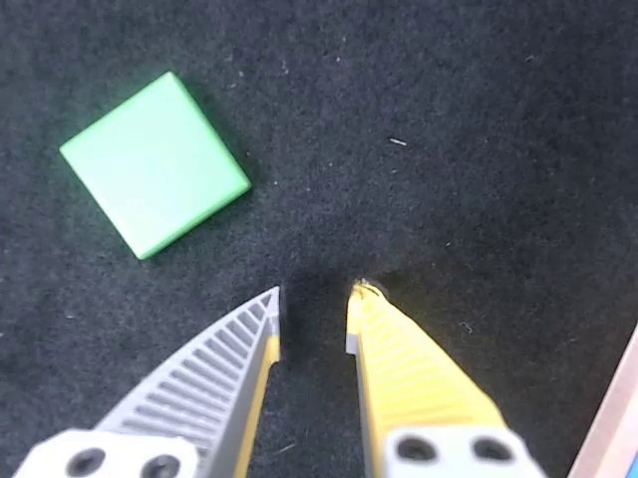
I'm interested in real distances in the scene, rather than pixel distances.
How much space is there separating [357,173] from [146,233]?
0.193ft

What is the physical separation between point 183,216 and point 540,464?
0.422 ft

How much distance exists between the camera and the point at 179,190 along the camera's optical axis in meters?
0.114

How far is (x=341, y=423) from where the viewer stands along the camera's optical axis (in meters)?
0.135

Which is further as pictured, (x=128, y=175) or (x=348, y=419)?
(x=348, y=419)

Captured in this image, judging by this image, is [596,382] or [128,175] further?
[596,382]

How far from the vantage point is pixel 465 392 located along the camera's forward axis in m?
0.086

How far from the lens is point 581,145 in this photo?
0.423 feet

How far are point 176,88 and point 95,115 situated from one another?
0.028 meters

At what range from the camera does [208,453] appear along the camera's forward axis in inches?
2.90

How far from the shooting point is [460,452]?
7.0cm

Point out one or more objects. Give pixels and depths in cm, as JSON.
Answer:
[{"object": "green square", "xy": [155, 164], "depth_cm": 11.4}]

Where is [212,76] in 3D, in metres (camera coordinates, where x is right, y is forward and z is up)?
(-0.026, 0.124, 0.043)

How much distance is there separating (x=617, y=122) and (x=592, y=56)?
0.020 m

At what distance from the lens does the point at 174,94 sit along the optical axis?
0.112 m

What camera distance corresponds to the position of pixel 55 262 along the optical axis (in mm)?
127

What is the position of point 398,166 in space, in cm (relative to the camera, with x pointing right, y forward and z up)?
(2.5, 12.8, 1.9)
